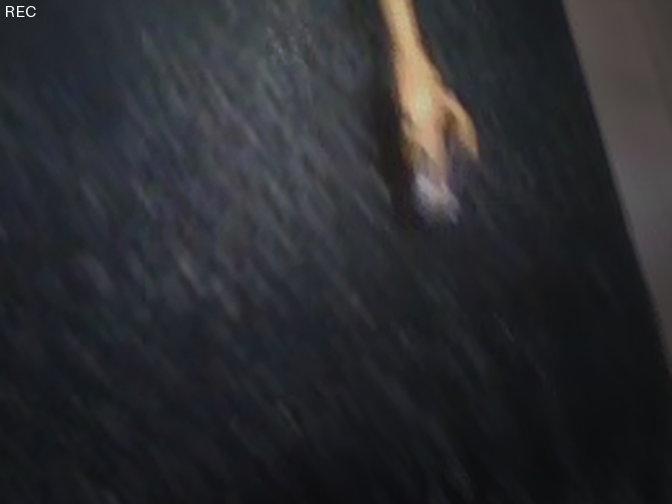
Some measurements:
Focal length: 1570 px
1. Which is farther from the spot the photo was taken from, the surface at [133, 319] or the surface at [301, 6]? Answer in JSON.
{"value": "surface at [301, 6]"}
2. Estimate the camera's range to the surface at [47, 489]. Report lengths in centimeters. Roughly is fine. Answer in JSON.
{"value_cm": 30}
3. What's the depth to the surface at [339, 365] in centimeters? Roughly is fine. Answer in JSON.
{"value_cm": 34}
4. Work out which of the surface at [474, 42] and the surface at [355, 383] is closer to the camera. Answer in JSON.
{"value": "surface at [355, 383]"}
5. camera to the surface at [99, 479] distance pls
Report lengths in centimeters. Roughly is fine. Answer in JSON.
{"value_cm": 30}
